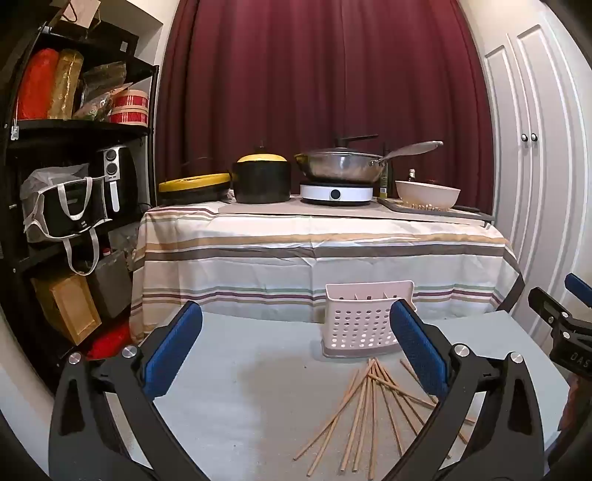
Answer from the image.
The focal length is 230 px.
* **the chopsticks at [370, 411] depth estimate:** 11.2 inches.
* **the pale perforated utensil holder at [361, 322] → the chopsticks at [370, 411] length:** 6.7 inches.
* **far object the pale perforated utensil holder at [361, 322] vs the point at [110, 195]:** The point at [110, 195].
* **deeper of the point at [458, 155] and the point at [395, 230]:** The point at [458, 155].
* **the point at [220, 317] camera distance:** 21.6 inches.
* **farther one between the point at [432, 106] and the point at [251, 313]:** The point at [432, 106].
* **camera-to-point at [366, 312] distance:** 15.3 inches.
